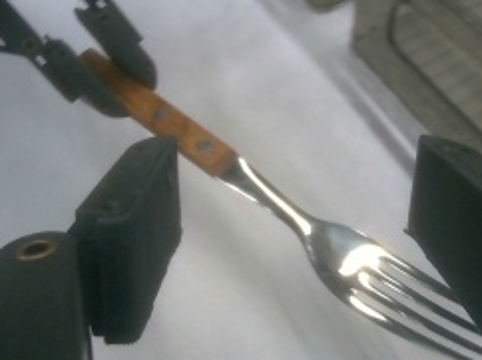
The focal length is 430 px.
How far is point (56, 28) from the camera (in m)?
0.289
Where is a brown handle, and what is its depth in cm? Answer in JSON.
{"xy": [208, 152], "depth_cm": 16.8}
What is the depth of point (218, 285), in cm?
19.3
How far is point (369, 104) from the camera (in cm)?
23.6
